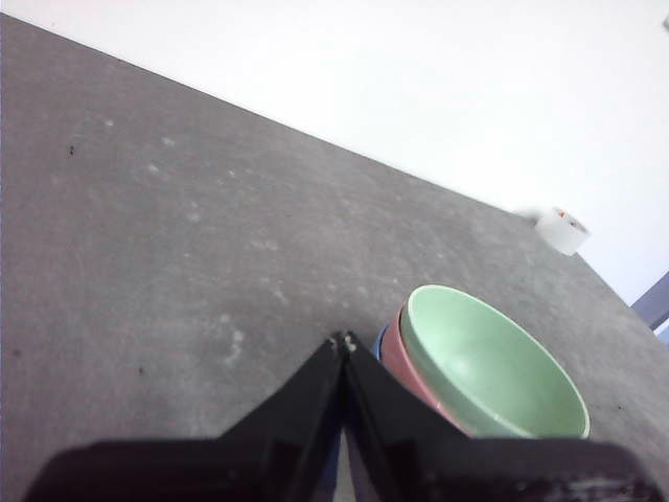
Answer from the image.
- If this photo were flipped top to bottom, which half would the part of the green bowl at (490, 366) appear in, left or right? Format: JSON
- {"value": "right"}
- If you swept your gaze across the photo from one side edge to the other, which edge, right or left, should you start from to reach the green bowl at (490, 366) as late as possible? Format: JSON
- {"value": "left"}
